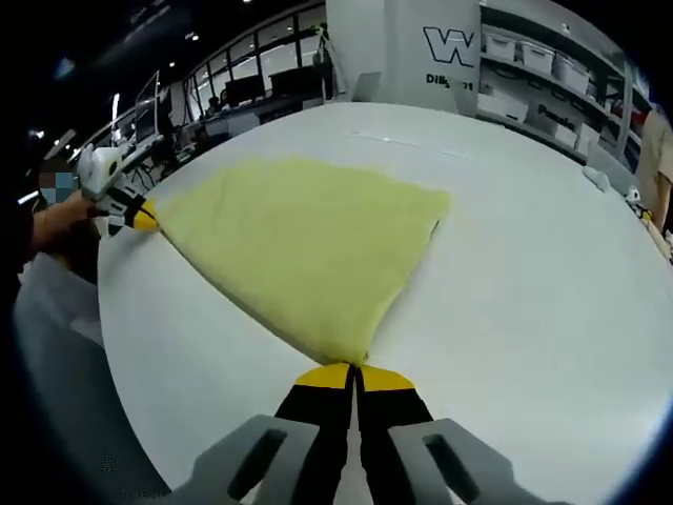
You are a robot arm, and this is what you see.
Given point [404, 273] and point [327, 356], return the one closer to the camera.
I'd say point [327, 356].
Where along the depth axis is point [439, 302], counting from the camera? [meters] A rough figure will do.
The depth is 0.15 m.
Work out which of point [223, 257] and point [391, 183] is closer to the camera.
Point [223, 257], it seems.
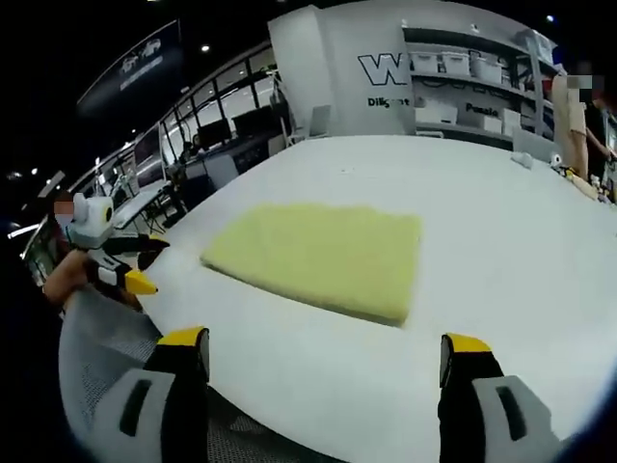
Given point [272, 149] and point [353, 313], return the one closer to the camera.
I'd say point [353, 313].
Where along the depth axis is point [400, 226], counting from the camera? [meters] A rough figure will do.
The depth is 0.32 m.
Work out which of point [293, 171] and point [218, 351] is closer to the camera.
Point [218, 351], it seems.
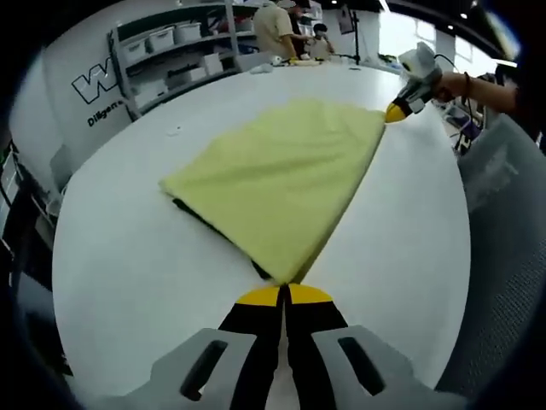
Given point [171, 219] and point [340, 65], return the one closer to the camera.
I'd say point [171, 219].
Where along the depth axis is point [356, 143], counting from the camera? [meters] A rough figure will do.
The depth is 0.23 m.
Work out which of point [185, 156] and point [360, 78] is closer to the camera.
Point [185, 156], it seems.
